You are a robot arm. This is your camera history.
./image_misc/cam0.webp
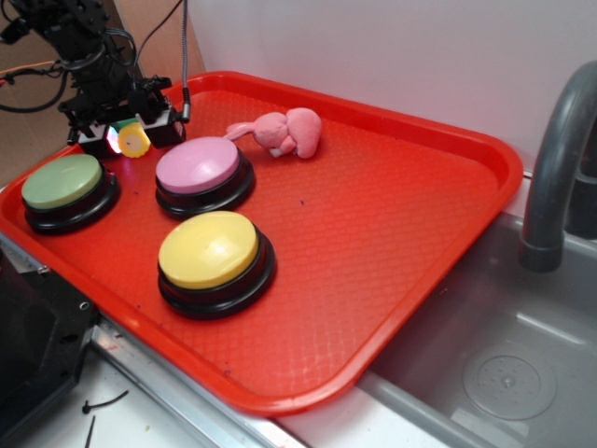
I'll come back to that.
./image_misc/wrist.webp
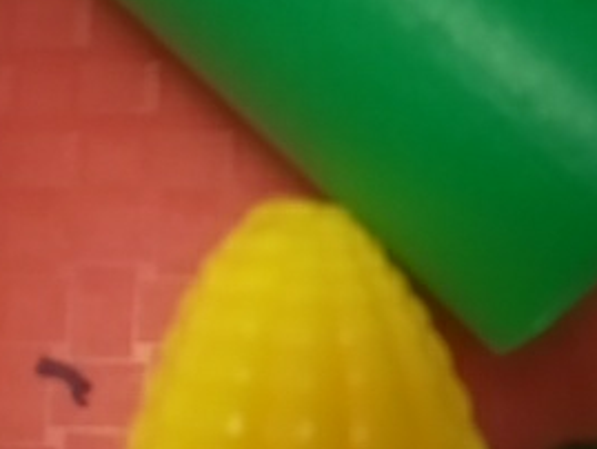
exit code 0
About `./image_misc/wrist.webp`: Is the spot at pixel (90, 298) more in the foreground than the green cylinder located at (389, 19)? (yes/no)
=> No.
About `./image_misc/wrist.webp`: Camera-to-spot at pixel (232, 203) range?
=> About 3.0 inches.
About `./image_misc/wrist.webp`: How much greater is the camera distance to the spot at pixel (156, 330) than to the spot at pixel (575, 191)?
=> About 1.0 inches.
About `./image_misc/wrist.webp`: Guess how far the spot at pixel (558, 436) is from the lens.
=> About 2.7 inches.
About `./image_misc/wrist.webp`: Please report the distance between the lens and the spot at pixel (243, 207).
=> About 3.0 inches.
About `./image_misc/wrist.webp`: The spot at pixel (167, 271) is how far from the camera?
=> About 2.9 inches.
